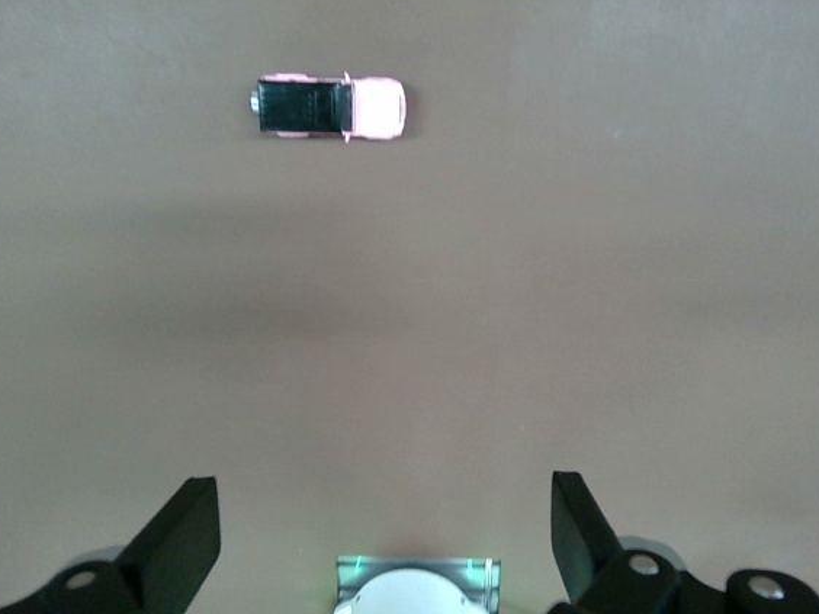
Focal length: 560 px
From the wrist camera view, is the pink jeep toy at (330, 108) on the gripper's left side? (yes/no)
Yes.

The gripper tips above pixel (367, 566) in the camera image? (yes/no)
Yes.

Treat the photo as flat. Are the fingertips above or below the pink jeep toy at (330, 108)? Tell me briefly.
The fingertips appear below the pink jeep toy at (330, 108) in the photo.

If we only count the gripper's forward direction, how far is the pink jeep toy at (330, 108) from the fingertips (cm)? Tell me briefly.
Estimated 34.0 cm.

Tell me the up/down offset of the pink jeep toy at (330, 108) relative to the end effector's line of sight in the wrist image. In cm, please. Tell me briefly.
Around 17.5 cm up, I think.

